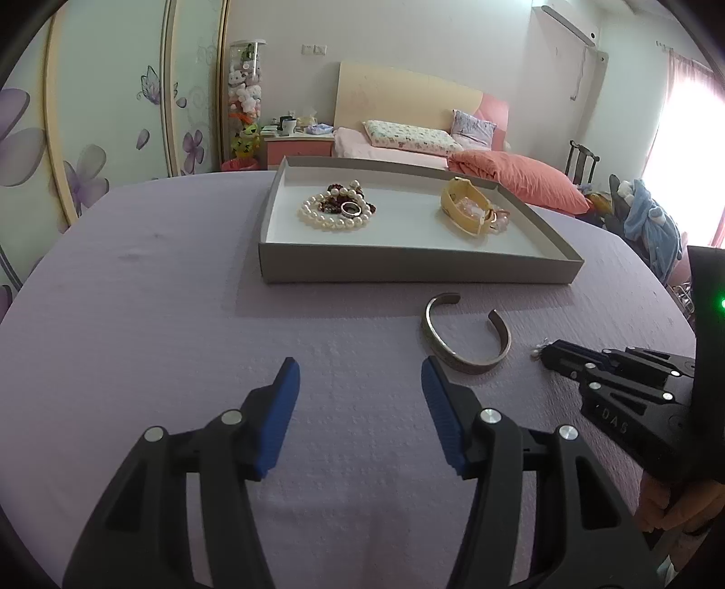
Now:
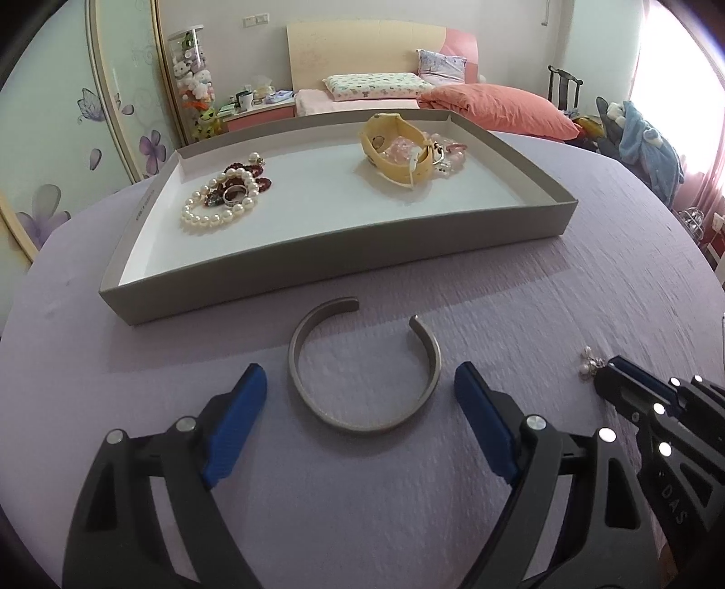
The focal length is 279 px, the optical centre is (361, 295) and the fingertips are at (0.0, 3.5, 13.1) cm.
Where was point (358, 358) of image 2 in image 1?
[462, 331]
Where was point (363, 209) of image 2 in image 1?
[449, 243]
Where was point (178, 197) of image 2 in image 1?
[288, 197]
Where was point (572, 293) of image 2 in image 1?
[576, 321]
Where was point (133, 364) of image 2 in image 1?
[273, 313]
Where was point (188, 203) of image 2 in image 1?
[306, 203]
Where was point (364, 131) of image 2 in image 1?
[446, 188]
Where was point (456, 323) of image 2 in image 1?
[512, 322]
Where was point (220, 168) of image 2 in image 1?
[321, 184]
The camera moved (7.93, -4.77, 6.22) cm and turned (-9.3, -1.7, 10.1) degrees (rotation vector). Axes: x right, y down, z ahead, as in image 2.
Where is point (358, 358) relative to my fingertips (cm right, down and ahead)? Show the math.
Match in image 1: (462, 331)
Lens distortion: small
Corrected for the turn = (462, 331) rotated by (9.3, 1.7, -10.1) degrees = (472, 267)
Disparity in x = 472 - 358 = 114 px
Pixels from centre = 472 - 361 = 111 px
Depth = (focal length * move right - pixels from centre * move ahead) / disparity = (279 * 7.93 - 111 * 6.22) / 114 = (2212.47 - 690.42) / 114 = 1522.05 / 114 = 13.4 cm
Right of the camera = (x - centre x) * depth / focal length = (358 - 361) * 13.4 / 279 = -0.1 cm
Down from the camera = (y - centre y) * depth / focal length = (358 - 295) * 13.4 / 279 = 3.0 cm
Offset = (right, down, depth) - fingertips = (-0.1, 3.0, 13.4) - (0.0, 3.5, 13.1) = (-0.1, -0.5, 0.3) cm
Is that point where the fingertips would close? yes
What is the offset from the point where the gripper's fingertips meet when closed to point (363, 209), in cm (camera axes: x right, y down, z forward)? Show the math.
Match in image 1: (449, 243)
Lens distortion: small
Corrected for the turn = (449, 243) rotated by (9.3, 1.7, -10.1) degrees = (448, 177)
Disparity in x = 448 - 363 = 85 px
Pixels from centre = 448 - 361 = 87 px
Depth = (focal length * move right - pixels from centre * move ahead) / disparity = (279 * 7.93 - 87 * 6.22) / 85 = (2212.47 - 541.14) / 85 = 1671.33 / 85 = 19.7 cm
Right of the camera ~ 0.2 cm
Down from the camera ~ -6.3 cm
Offset = (right, down, depth) - fingertips = (0.2, -6.3, 19.7) - (0.0, 3.5, 13.1) = (0.2, -9.8, 6.6) cm
Is that point where the fingertips would close? no
